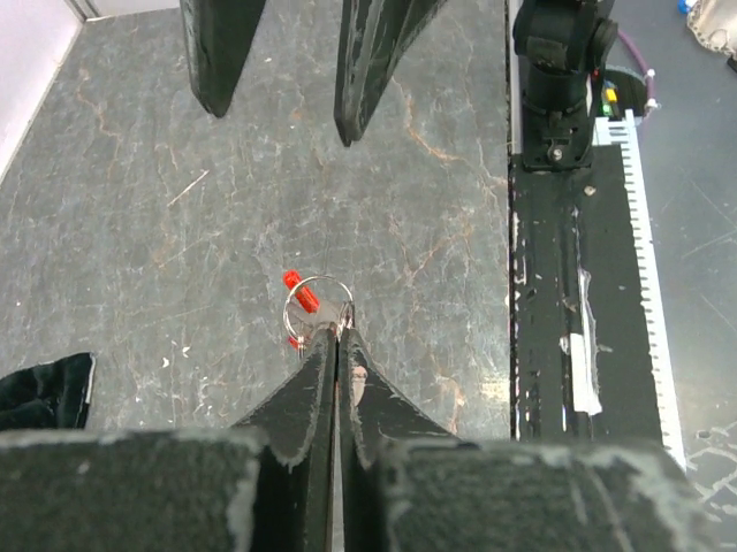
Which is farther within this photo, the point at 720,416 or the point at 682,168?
the point at 682,168

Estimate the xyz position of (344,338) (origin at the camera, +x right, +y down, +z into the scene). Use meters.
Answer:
(-0.007, 0.018, 0.140)

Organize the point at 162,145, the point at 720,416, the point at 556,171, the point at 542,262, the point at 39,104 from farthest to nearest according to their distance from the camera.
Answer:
1. the point at 39,104
2. the point at 162,145
3. the point at 556,171
4. the point at 542,262
5. the point at 720,416

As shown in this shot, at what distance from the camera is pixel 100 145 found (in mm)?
688

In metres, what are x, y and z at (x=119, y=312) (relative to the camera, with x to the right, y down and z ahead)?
(-0.286, 0.041, 0.555)

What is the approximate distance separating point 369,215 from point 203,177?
0.230 meters

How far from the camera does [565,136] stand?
54.5 centimetres

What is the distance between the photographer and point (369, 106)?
12.3 centimetres

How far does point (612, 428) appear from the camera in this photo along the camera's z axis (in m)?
0.420

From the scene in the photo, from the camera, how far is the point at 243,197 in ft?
1.967

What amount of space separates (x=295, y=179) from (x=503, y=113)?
258 mm

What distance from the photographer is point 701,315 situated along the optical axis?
1.475 feet

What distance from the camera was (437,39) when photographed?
26.26 inches

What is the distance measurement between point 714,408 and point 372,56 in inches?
17.34

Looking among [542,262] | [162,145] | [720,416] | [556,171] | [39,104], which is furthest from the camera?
[39,104]

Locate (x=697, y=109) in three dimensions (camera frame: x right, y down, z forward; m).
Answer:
(0.352, -0.179, 0.548)

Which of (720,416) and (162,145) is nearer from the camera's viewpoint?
(720,416)

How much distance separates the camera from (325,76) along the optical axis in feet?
2.199

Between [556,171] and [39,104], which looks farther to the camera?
[39,104]

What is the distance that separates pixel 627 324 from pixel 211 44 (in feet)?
1.450

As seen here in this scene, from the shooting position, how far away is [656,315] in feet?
1.496

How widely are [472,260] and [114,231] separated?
1.439ft

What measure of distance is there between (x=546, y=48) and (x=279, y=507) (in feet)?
1.707
